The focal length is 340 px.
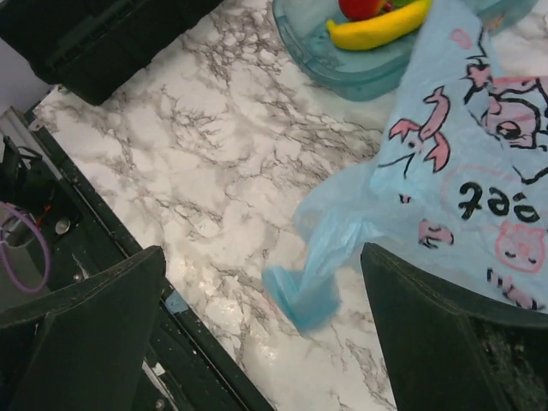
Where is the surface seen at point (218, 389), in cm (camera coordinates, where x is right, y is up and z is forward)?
(-7.1, -22.4, 41.0)

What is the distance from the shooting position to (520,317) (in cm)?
6.8

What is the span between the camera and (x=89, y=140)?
63.0 cm

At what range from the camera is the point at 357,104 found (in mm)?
489

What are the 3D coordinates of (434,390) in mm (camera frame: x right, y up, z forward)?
(39, -45, 82)

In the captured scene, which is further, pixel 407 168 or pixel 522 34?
pixel 522 34

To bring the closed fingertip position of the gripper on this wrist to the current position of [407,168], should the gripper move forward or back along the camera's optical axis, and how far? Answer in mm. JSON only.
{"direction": "forward", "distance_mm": 127}

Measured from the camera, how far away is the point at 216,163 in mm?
527

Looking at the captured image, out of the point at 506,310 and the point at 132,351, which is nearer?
the point at 506,310

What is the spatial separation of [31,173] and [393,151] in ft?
1.872

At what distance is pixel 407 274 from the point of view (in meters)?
0.104

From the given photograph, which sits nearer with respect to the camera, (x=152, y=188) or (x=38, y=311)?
(x=38, y=311)

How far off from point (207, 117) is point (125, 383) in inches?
19.87

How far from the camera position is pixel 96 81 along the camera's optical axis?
2.002 ft

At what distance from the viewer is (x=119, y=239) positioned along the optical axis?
533 millimetres

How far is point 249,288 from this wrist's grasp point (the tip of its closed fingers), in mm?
307

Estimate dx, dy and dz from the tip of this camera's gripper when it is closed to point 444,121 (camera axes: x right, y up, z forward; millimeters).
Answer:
(145, 91, 125)

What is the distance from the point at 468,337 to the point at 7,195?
64.1 cm

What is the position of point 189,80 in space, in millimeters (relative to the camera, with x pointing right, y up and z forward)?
(-157, 231, 607)

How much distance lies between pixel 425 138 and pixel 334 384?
0.281 m

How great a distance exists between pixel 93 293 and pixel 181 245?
0.413 m

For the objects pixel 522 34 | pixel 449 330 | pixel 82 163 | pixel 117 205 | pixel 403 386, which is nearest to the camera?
pixel 449 330

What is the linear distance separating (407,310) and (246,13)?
66.4 centimetres

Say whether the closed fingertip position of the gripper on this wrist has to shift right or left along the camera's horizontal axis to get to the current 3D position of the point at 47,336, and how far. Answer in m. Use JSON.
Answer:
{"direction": "left", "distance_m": 0.043}

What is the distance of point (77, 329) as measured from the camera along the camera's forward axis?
8.2 centimetres

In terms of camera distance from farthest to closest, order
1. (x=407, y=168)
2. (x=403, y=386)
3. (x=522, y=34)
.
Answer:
(x=522, y=34) → (x=407, y=168) → (x=403, y=386)

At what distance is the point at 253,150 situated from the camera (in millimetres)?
515
